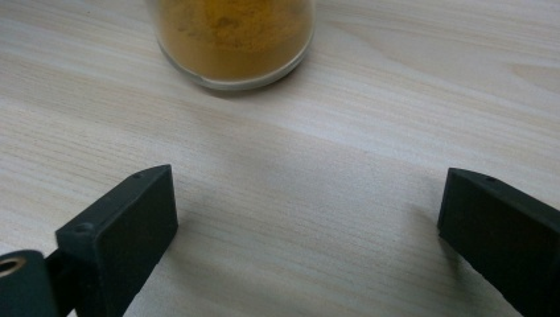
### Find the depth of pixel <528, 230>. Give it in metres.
0.064 m.

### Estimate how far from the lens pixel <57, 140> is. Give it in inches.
5.3 in.

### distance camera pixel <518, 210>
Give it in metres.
0.066 m.

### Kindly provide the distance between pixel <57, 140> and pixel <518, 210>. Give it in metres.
0.175 m.

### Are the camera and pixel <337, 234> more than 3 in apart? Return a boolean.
True

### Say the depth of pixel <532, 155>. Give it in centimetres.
13.3 cm.

